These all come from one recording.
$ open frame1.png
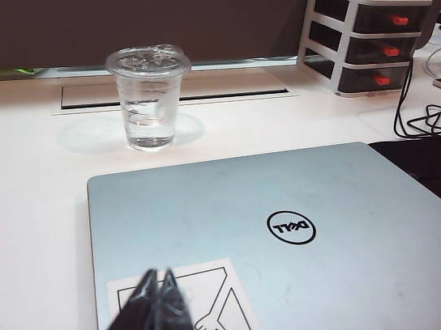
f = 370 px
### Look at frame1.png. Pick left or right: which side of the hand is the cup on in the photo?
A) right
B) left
B

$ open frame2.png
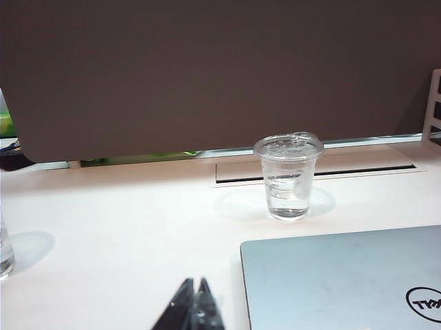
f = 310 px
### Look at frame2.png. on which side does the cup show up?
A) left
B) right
B

